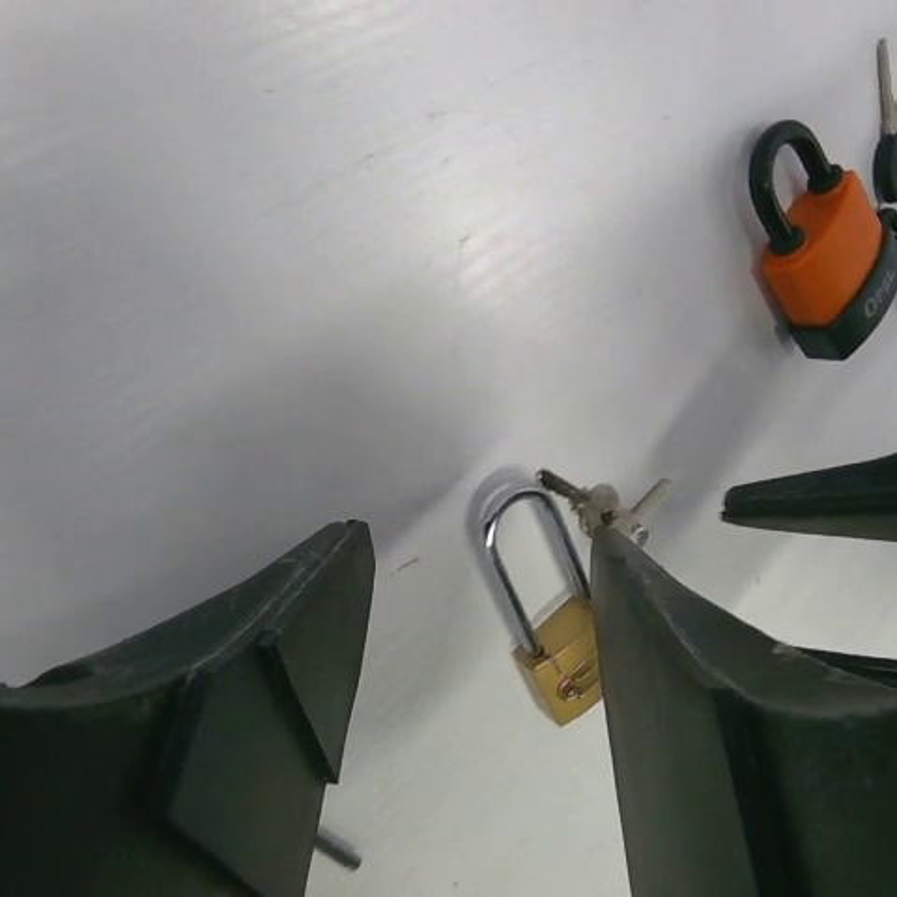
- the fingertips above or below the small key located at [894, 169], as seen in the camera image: Below.
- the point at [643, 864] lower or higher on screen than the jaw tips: Lower.
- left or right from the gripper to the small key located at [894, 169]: Right.
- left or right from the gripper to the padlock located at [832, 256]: Right.
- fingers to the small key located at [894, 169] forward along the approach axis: 16.2 cm.
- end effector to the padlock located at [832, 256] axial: 10.5 cm.
